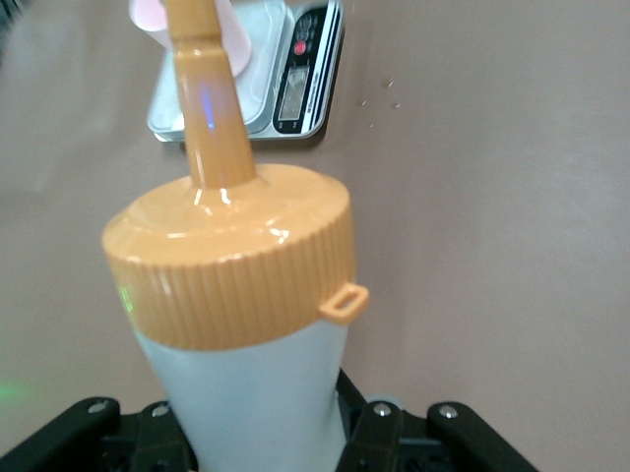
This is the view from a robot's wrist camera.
Q1. How far is pixel (472,298) from where the picture was taken? Give it in cm.
A1. I'd estimate 27.0 centimeters.

Q2. How far does pixel (199,113) lie from the point of view of this shot? Give it in cm.
A2. I'd estimate 7.0 centimeters.

Q3. What distance is pixel (164,426) from the camera at? Give it in cm.
A3. About 10.3 centimeters.

